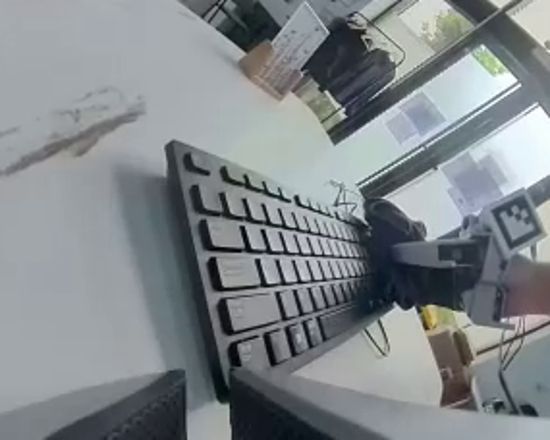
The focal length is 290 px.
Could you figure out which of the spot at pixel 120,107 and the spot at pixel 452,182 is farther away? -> the spot at pixel 452,182
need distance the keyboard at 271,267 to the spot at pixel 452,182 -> 3.01 metres
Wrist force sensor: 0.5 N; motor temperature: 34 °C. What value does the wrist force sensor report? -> The wrist force sensor reports 0.5 N.
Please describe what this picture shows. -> A black keyboard rests on a white table while a gripper device bearing a square black-and-white marker is positioned at its far end, with windows and assorted items in the background.
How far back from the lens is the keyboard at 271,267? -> 0.16 metres
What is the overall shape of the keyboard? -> Rectangular, thin and flat
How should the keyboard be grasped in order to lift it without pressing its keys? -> By its outer edges
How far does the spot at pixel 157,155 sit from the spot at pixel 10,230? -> 0.10 metres
